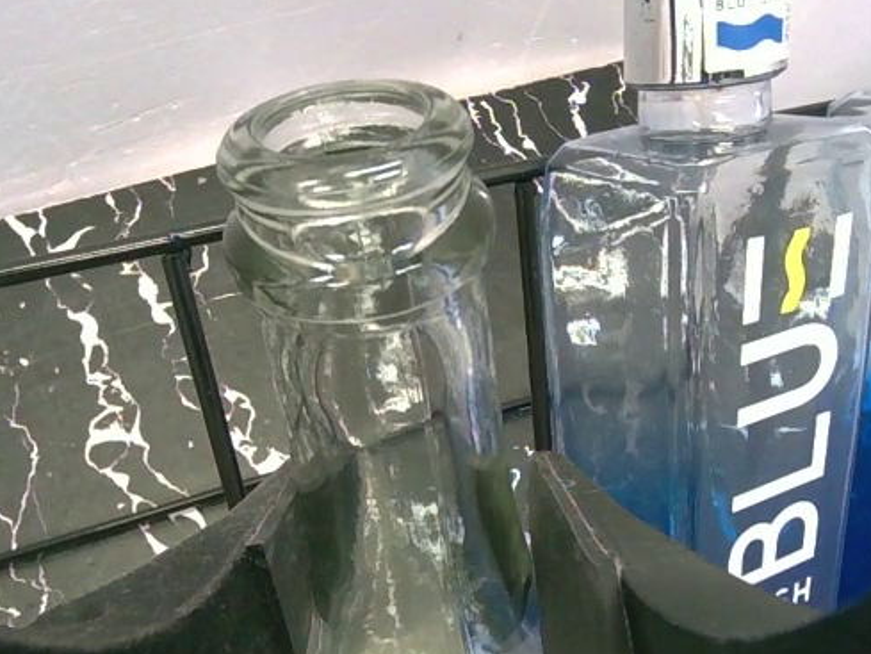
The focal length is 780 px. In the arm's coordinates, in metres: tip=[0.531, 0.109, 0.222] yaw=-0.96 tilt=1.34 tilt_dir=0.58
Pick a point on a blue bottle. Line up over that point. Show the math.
Blue bottle: at (706, 261)
Spot straight below the gripper: (361, 629)
Gap right in the picture ~ 0.053 m
Gap up in the picture ~ 0.040 m
Picture right, in the arm's axes = (cos(yaw), sin(yaw)) = (cos(-0.96), sin(-0.96)) = (0.574, -0.819)
Picture up, in the arm's axes = (-sin(yaw), cos(yaw)) = (0.819, 0.574)
Move = gap right * picture right + gap up * picture up = 0.053 * (0.574, -0.819) + 0.040 * (0.819, 0.574) = (0.063, -0.020) m
Goal = tip + move = (0.531, 0.109) + (0.063, -0.020) = (0.594, 0.089) m
Distance to move = sqrt(0.063**2 + (-0.020)**2) = 0.066 m
Lined up to begin with (within 0.02 m)? 0.066 >= 0.02, so no
